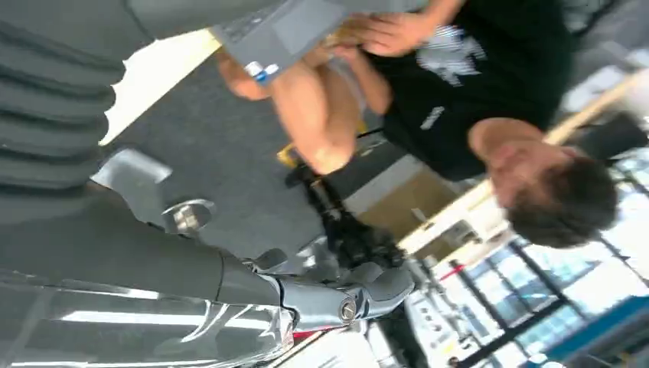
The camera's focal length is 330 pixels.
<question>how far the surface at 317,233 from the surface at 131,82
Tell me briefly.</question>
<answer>Approximately 2.96 m.</answer>
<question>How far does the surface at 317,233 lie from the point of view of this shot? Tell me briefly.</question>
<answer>Maybe 3.38 m.</answer>
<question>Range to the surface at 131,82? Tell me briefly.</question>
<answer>It's 0.50 m away.</answer>
